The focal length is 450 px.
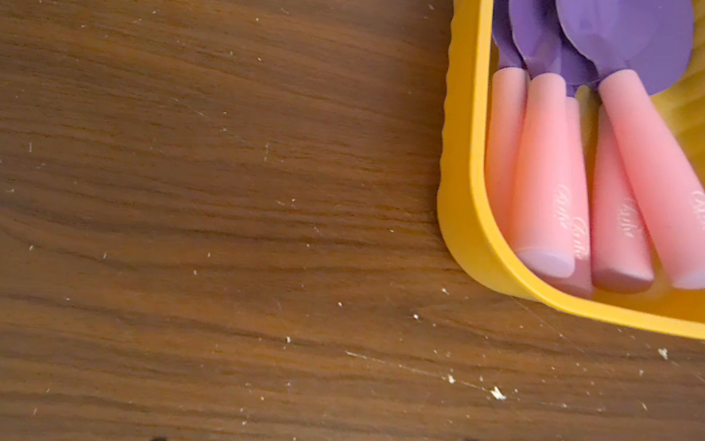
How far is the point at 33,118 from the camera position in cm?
20.5

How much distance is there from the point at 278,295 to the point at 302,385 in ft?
0.13

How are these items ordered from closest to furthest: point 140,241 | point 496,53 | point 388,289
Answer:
point 140,241, point 388,289, point 496,53

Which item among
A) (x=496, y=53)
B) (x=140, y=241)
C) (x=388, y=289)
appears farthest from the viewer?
(x=496, y=53)

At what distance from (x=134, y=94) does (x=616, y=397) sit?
0.947ft

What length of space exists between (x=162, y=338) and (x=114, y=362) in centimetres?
2.2

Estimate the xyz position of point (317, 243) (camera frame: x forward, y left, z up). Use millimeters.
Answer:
(230, 19, -11)

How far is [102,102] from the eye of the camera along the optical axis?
214mm

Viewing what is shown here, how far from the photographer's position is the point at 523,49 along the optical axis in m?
0.24

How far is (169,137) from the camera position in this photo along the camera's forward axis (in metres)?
0.22

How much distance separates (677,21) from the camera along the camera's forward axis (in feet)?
0.87

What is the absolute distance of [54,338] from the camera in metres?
0.20

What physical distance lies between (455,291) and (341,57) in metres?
0.13

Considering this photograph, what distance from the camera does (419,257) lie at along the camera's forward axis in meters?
0.24

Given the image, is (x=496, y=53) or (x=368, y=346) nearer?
(x=368, y=346)

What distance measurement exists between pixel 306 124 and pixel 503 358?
0.15 metres

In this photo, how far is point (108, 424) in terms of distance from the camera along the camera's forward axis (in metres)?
0.20

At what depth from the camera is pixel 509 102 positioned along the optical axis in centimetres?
24.1

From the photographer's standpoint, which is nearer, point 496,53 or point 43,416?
point 43,416

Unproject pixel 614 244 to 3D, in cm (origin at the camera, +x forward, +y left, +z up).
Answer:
(22.6, -12.2, -1.0)

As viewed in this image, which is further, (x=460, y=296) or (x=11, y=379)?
(x=460, y=296)

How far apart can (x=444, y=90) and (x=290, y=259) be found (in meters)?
0.13

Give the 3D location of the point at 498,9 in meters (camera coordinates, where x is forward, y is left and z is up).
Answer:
(0.246, -0.079, 0.108)
